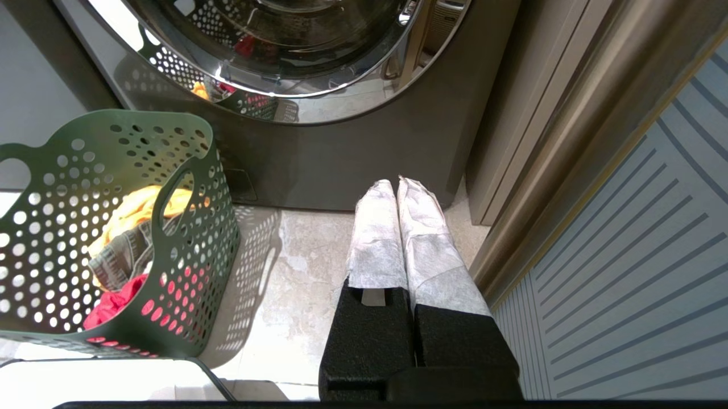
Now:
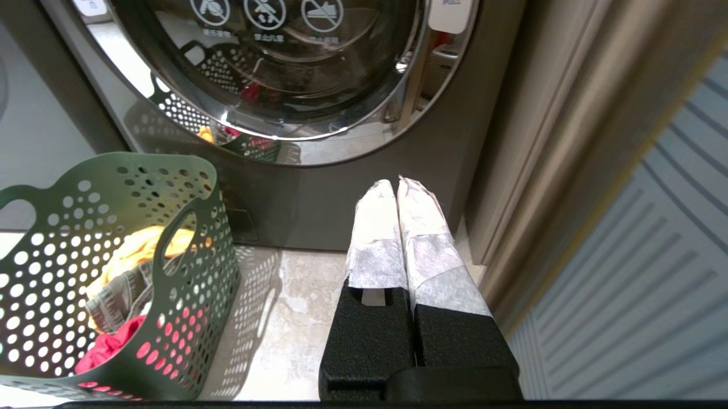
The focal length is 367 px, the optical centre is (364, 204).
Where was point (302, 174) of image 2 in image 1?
[300, 132]
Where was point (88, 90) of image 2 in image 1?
[73, 43]
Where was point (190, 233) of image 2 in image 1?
[188, 192]
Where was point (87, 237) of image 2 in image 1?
[85, 197]
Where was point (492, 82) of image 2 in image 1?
[498, 36]
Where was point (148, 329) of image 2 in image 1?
[151, 288]
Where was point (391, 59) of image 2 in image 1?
[393, 10]
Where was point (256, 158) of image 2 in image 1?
[253, 116]
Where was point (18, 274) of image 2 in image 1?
[18, 233]
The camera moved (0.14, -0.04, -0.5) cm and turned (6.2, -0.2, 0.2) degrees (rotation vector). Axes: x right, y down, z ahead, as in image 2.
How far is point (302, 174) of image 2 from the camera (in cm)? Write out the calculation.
Match in image 1: (300, 132)
Lens distortion: small
Without the rotation = (300, 132) rotated by (-6.2, 0.2, -0.2) degrees = (302, 173)
Disparity in y = 173 − 174 = -1 px, too small to triangulate
Estimated depth ≈ 68.5 cm
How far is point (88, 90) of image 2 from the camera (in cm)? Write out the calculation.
Match in image 1: (73, 43)
Lens distortion: small
Without the rotation = (73, 43) rotated by (-6.2, 0.2, -0.2) degrees = (86, 90)
Disparity in x = 86 − 88 = -2 px, too small to triangulate
Estimated depth ≈ 65.2 cm
